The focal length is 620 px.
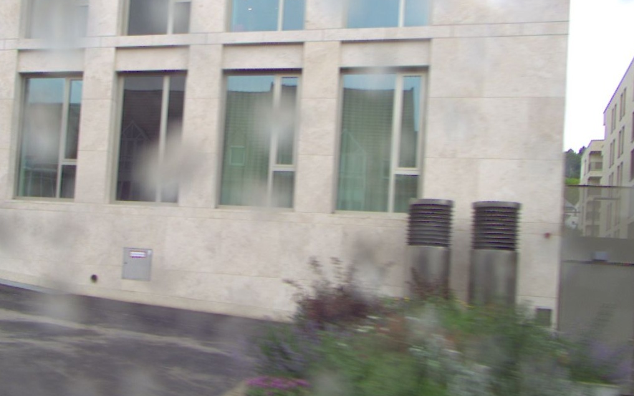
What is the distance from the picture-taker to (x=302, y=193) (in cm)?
1406

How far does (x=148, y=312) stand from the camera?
12.2 metres

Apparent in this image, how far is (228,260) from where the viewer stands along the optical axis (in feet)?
46.1

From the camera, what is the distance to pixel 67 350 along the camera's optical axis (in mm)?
14042

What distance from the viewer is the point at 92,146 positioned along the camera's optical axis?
14.7 m

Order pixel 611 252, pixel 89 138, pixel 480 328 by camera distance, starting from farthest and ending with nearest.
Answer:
pixel 89 138 > pixel 611 252 > pixel 480 328

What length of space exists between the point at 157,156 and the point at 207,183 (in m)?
1.62

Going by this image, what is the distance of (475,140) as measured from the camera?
546 inches

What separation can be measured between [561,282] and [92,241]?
10439 millimetres

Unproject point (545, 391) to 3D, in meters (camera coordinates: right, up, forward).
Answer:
(1.58, -1.31, 4.54)

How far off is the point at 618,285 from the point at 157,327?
30.7 feet

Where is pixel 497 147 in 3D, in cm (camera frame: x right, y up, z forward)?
(370, 98, 1379)

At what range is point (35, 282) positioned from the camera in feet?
47.4

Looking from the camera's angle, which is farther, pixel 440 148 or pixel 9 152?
pixel 9 152

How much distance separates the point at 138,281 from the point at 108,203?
2.07 meters

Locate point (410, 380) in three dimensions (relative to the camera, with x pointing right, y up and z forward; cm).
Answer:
(73, -139, 493)

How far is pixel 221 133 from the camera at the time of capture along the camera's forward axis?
48.4 ft

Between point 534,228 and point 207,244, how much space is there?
6.97 metres

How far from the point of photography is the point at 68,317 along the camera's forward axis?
390 inches

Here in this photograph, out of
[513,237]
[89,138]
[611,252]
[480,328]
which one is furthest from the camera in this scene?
[89,138]

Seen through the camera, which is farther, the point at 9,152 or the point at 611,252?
the point at 9,152

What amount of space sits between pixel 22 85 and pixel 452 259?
11.4 meters

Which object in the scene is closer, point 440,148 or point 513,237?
point 513,237
